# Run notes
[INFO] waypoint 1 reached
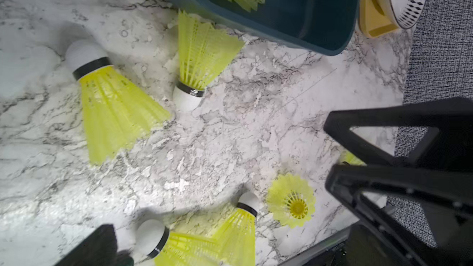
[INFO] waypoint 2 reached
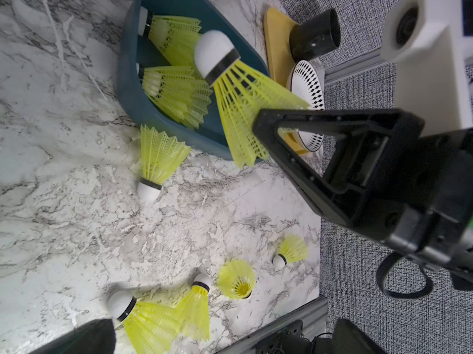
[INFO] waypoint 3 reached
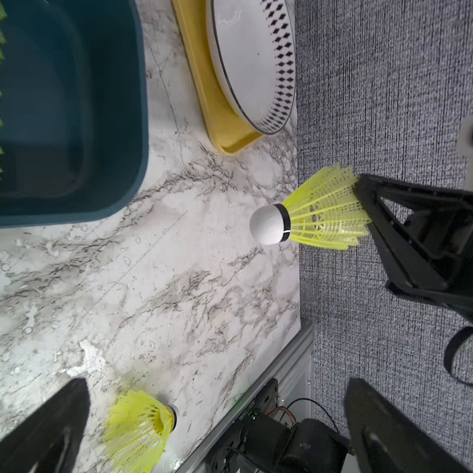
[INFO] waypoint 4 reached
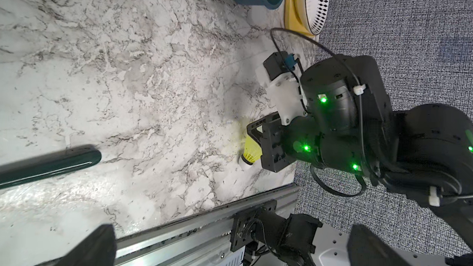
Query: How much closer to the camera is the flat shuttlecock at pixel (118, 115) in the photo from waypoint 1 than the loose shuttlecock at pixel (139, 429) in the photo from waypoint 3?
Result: 0.11 m
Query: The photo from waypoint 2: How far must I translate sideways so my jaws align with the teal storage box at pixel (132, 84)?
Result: Left: 0.08 m
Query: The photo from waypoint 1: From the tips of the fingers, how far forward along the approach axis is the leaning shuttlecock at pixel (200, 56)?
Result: Approx. 0.13 m
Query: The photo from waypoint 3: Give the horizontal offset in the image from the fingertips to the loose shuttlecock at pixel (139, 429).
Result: Left: 0.07 m
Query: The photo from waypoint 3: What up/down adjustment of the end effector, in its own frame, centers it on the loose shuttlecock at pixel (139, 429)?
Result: Down: 0.19 m
